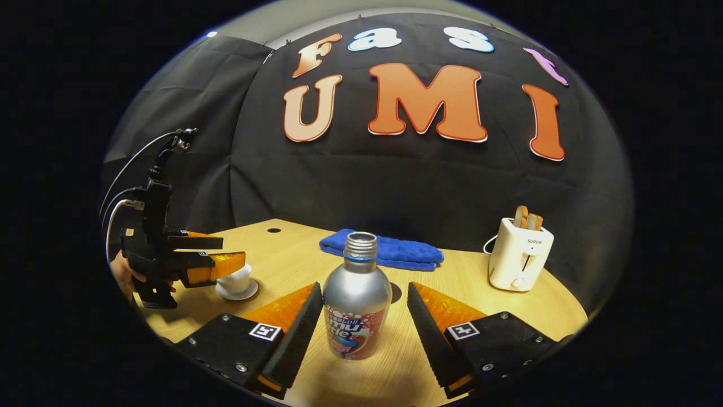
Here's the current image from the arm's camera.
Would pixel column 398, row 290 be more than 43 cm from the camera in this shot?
No.

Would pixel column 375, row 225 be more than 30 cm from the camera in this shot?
Yes.

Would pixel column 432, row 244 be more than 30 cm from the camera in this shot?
Yes.

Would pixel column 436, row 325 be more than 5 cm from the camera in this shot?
Yes.

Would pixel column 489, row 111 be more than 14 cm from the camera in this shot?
Yes.

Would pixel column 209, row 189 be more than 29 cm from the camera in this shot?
Yes.

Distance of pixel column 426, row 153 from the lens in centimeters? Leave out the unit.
44.7

